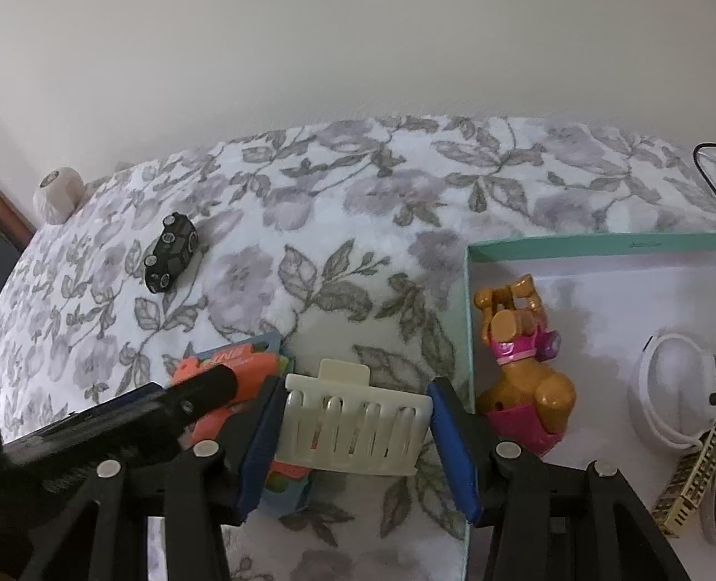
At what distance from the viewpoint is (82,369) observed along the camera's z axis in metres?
0.239

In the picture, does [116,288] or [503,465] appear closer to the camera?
[503,465]

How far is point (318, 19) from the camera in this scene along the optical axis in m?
0.265

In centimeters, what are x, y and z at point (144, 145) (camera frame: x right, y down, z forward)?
(-35.9, -24.7, 46.2)

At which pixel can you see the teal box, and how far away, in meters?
(610, 241), 0.152 meters

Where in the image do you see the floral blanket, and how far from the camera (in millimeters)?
(347, 211), 243 millimeters

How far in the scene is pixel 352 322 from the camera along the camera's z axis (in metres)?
0.198

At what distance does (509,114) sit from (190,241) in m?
0.330

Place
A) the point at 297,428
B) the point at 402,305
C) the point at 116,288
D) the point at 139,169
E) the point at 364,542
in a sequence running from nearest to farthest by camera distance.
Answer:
the point at 297,428, the point at 364,542, the point at 402,305, the point at 116,288, the point at 139,169

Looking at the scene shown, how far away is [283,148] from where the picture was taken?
1.090ft

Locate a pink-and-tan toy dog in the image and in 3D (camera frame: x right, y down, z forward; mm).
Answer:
(520, 374), at (64, 33, 122)

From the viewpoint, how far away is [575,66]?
22.9 centimetres

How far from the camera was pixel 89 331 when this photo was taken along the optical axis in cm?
26.5

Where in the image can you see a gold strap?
[698, 480]

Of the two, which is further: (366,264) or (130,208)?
(130,208)

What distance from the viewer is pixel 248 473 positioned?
7.0 cm

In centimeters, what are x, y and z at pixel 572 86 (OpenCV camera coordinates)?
(21.3, -20.2, 24.7)

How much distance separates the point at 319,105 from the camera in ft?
1.134

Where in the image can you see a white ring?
(673, 391)

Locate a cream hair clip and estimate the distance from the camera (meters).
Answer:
(354,427), 0.100 meters

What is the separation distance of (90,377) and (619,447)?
0.382 metres

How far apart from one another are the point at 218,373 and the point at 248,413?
57 millimetres

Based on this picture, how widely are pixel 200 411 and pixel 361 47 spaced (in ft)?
1.120
